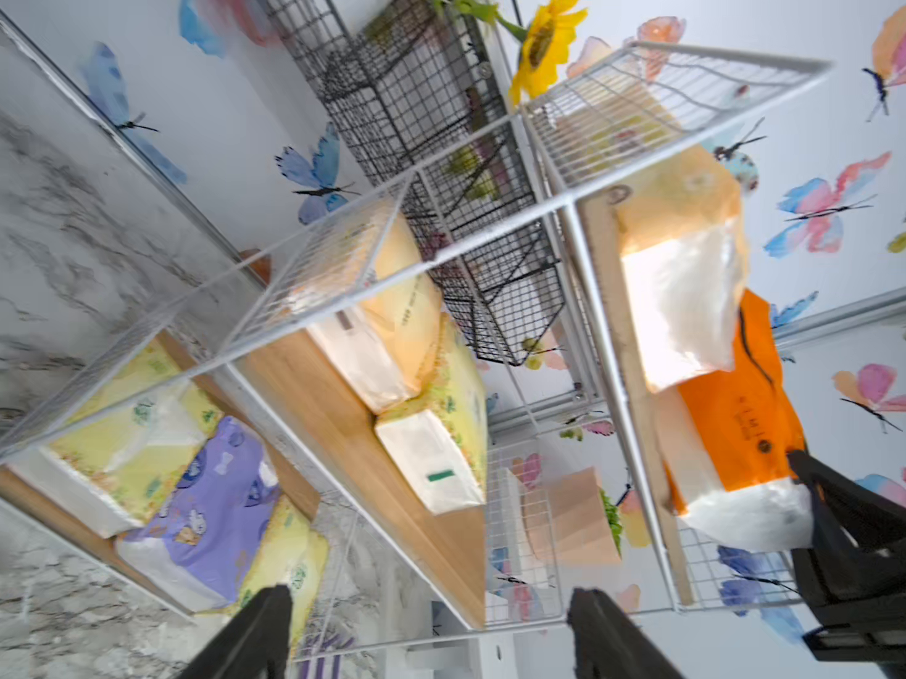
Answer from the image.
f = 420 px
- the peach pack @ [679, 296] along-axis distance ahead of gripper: 10.4 centimeters.
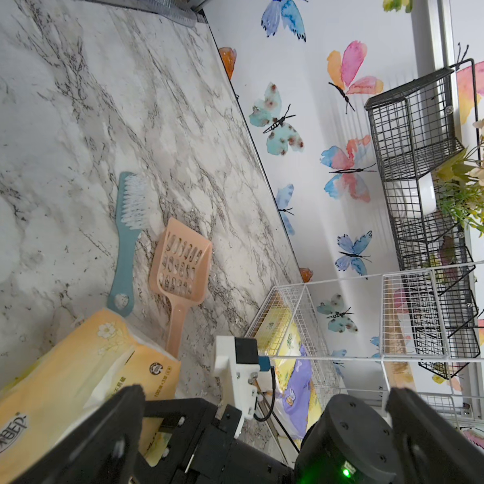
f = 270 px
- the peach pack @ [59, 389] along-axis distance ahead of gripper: 6.6 centimeters.
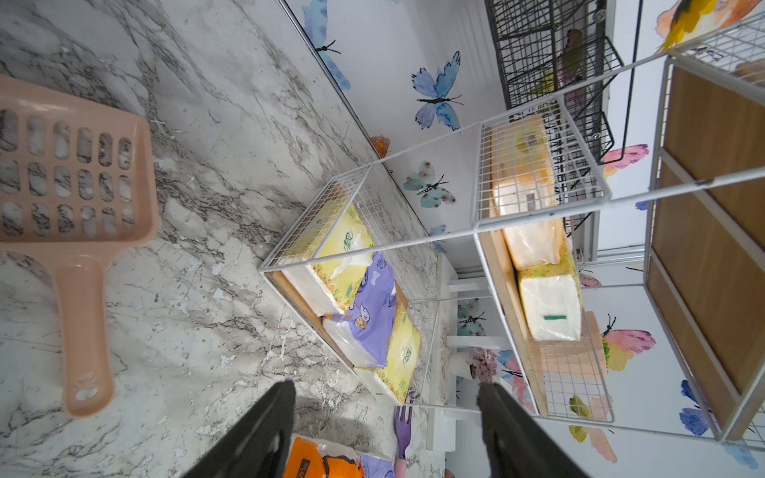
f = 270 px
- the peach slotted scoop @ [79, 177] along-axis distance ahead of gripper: 12.4 centimeters.
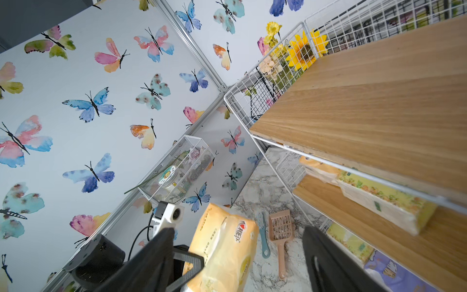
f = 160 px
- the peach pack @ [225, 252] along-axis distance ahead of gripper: 8.9 centimeters.
